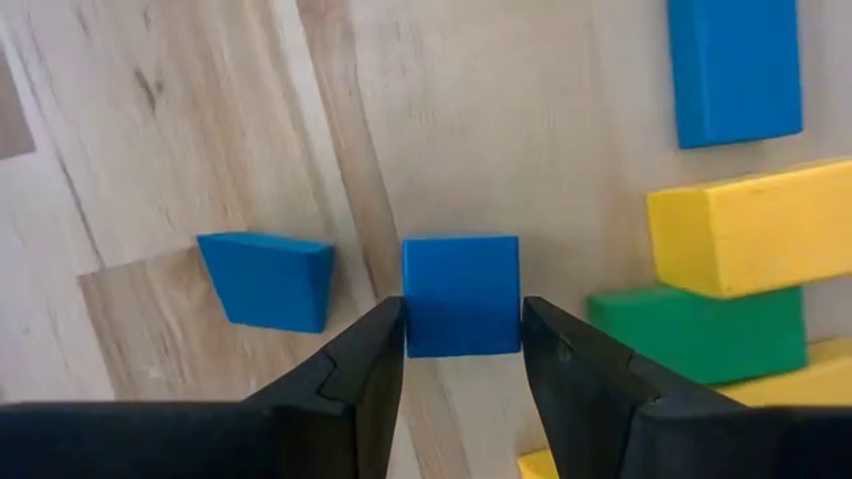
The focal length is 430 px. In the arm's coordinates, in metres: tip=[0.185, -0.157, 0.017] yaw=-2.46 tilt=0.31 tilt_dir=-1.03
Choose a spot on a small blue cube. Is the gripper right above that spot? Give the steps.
Small blue cube: at (462, 293)
Where the gripper would land: (468, 318)
Error right in the image ≈ -0.002 m
Error up in the image ≈ 0.007 m
Image right, in the arm's axes = (cos(yaw), sin(yaw)) = (cos(-2.46), sin(-2.46)) = (-0.777, -0.630)
Image up, in the arm's axes = (-sin(yaw), cos(yaw)) = (0.630, -0.777)
Move = error right * image right + error up * image up = -0.002 * (-0.777, -0.630) + 0.007 * (0.630, -0.777) = (0.006, -0.004) m
Target = tip + move = (0.185, -0.157) + (0.006, -0.004) = (0.191, -0.161) m
Distance to move = sqrt(0.006^2 + (-0.004)^2) = 0.007 m
Lined up (within 0.02 m)? 0.007 < 0.02, so yes
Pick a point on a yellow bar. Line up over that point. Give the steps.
Yellow bar: at (759, 242)
Where the gripper would land: (468, 318)
Error right in the image ≈ 0.077 m
Error up in the image ≈ 0.019 m
Image right, in the arm's axes = (cos(yaw), sin(yaw)) = (cos(-2.46), sin(-2.46)) = (-0.777, -0.630)
Image up, in the arm's axes = (-sin(yaw), cos(yaw)) = (0.630, -0.777)
Move = error right * image right + error up * image up = 0.077 * (-0.777, -0.630) + 0.019 * (0.630, -0.777) = (-0.048, -0.063) m
Target = tip + move = (0.185, -0.157) + (-0.048, -0.063) = (0.137, -0.220) m
Distance to move = sqrt((-0.048)^2 + (-0.063)^2) = 0.079 m
Lined up before moving (within 0.02 m)? 0.079 >= 0.02, so no
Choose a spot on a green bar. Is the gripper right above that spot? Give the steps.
Green bar: at (699, 334)
Where the gripper would land: (468, 318)
Error right in the image ≈ 0.069 m
Error up in the image ≈ -0.008 m
Image right, in the arm's axes = (cos(yaw), sin(yaw)) = (cos(-2.46), sin(-2.46)) = (-0.777, -0.630)
Image up, in the arm's axes = (-sin(yaw), cos(yaw)) = (0.630, -0.777)
Move = error right * image right + error up * image up = 0.069 * (-0.777, -0.630) + (-0.008) * (0.630, -0.777) = (-0.059, -0.037) m
Target = tip + move = (0.185, -0.157) + (-0.059, -0.037) = (0.126, -0.194) m
Distance to move = sqrt((-0.059)^2 + (-0.037)^2) = 0.070 m
Lined up (within 0.02 m)? 0.070 >= 0.02, so no
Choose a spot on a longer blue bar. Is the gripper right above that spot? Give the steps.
Longer blue bar: at (735, 69)
Where the gripper would land: (468, 318)
Error right in the image ≈ 0.082 m
Error up in the image ≈ 0.070 m
Image right, in the arm's axes = (cos(yaw), sin(yaw)) = (cos(-2.46), sin(-2.46)) = (-0.777, -0.630)
Image up, in the arm's axes = (-sin(yaw), cos(yaw)) = (0.630, -0.777)
Move = error right * image right + error up * image up = 0.082 * (-0.777, -0.630) + 0.070 * (0.630, -0.777) = (-0.020, -0.106) m
Target = tip + move = (0.185, -0.157) + (-0.020, -0.106) = (0.165, -0.263) m
Distance to move = sqrt((-0.020)^2 + (-0.106)^2) = 0.108 m
Lined up (within 0.02 m)? 0.108 >= 0.02, so no
